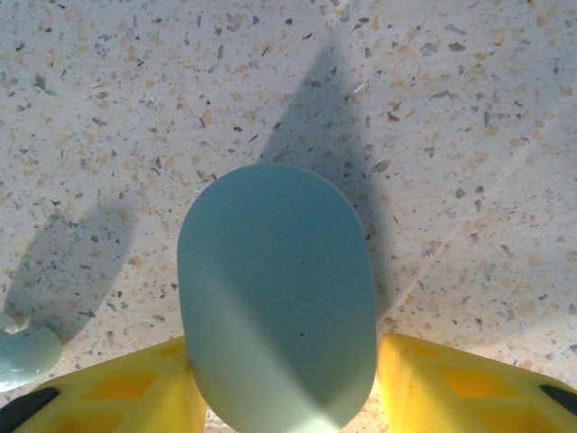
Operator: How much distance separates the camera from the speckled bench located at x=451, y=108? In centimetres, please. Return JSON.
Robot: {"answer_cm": 8.7}
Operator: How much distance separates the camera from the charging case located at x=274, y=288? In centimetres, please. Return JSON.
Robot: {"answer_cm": 6.9}
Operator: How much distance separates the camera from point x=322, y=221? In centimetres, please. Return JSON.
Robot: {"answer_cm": 7.0}
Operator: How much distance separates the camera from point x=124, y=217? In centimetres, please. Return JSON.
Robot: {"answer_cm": 10.0}
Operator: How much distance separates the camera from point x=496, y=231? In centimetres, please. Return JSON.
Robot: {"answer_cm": 8.8}
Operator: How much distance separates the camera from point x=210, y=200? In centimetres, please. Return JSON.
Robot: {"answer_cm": 7.1}
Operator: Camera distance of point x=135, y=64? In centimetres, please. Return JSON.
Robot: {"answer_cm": 9.6}
